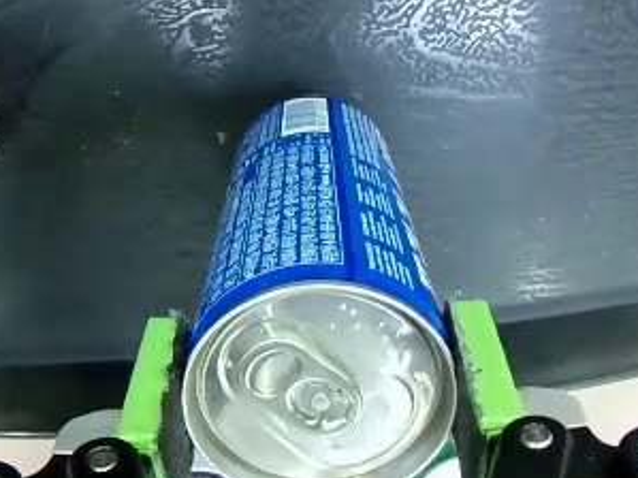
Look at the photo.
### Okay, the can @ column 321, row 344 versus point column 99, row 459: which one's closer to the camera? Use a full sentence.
When the can @ column 321, row 344 and point column 99, row 459 are compared by distance to the camera, the closer is point column 99, row 459.

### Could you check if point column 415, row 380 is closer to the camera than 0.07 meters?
nope

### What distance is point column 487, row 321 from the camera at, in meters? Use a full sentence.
The camera's distance to point column 487, row 321 comes out to 0.143 meters.

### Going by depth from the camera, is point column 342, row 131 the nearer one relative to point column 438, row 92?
yep

